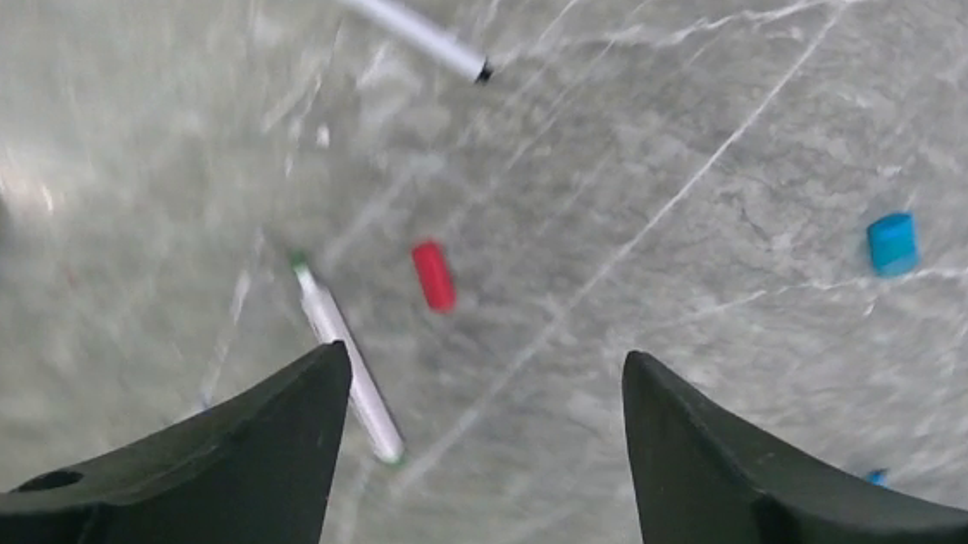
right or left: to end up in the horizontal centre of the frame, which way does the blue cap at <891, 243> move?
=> left
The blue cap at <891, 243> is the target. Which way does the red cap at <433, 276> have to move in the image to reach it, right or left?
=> right
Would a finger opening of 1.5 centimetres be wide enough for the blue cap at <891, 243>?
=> no
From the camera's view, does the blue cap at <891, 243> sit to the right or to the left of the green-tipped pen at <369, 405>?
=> right
